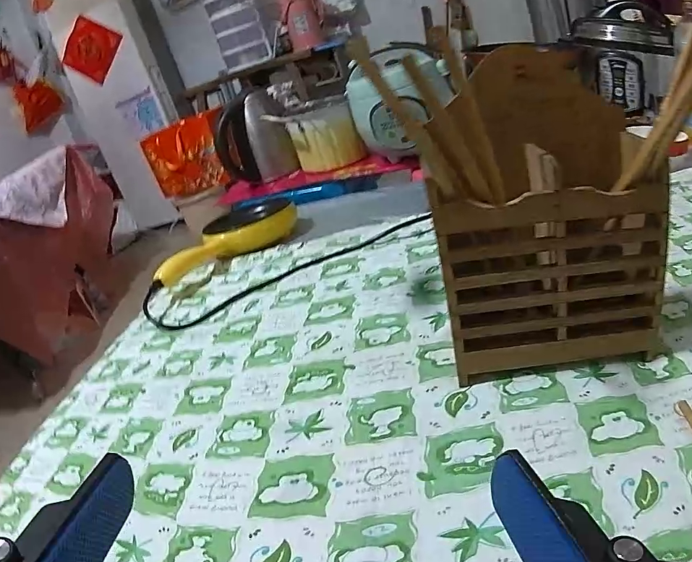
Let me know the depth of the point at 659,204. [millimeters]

Its depth is about 205 millimeters.

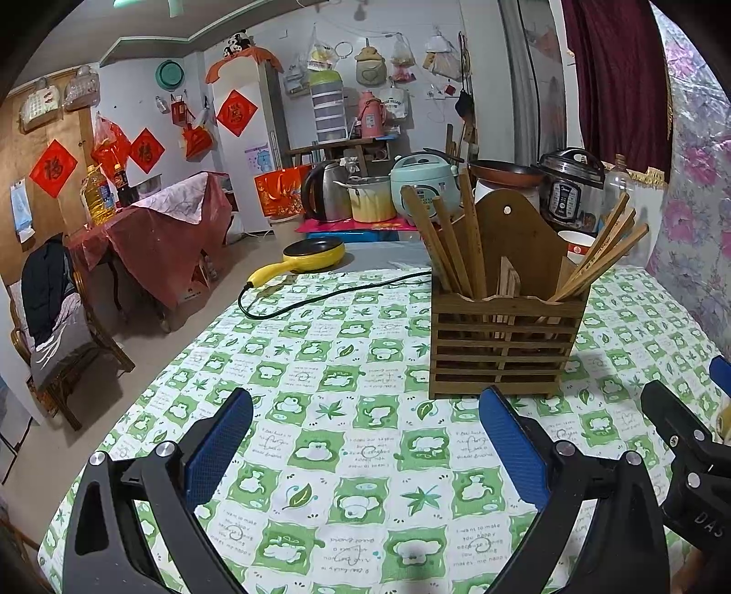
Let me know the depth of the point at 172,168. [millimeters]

Its depth is about 1929 millimeters.

